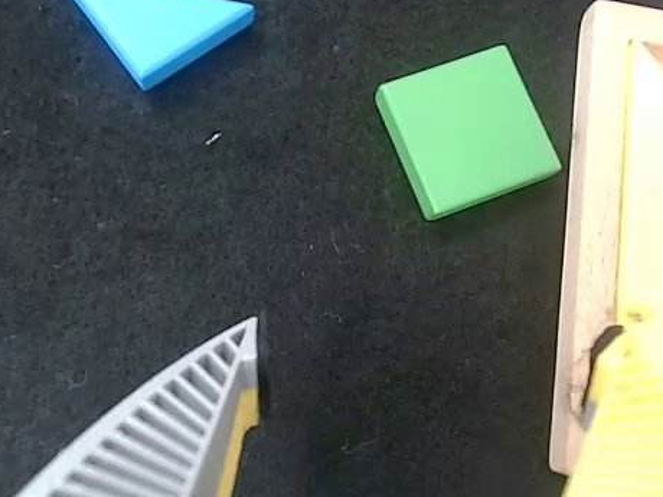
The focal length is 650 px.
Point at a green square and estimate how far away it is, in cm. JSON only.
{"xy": [466, 128], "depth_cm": 15.9}
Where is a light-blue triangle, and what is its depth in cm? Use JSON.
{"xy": [162, 23], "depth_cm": 15.9}
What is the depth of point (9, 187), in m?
0.16
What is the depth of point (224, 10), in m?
0.16
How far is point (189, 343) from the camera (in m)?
0.15
